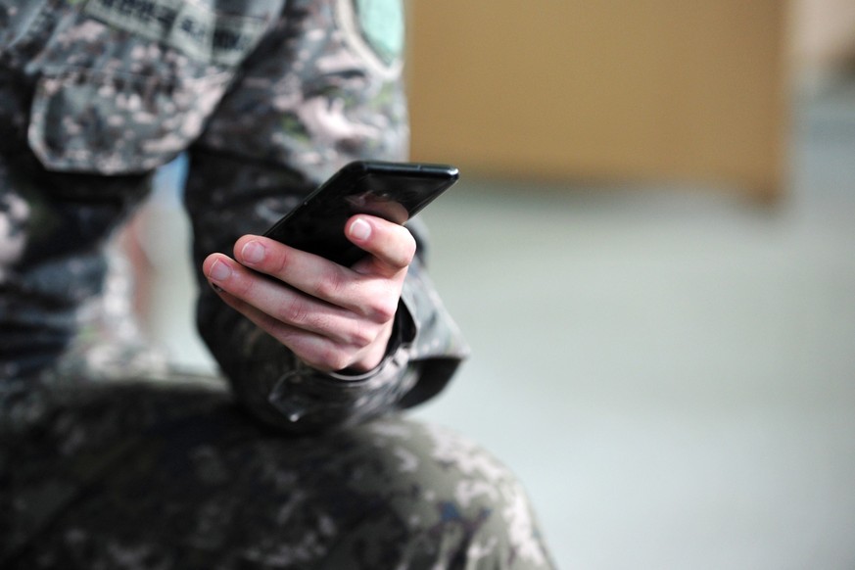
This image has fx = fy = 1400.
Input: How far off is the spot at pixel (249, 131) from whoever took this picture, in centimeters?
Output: Roughly 95.5 cm.
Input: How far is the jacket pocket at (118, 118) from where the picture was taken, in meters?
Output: I'd estimate 0.943 m.
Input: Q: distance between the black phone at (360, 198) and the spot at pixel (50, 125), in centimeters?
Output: They're about 29.5 cm apart.
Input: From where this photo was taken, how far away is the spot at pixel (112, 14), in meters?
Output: The spot at pixel (112, 14) sits about 0.919 m away.
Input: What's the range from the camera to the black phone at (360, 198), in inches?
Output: The depth is 28.8 in.
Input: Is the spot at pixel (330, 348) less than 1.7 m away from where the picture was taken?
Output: yes
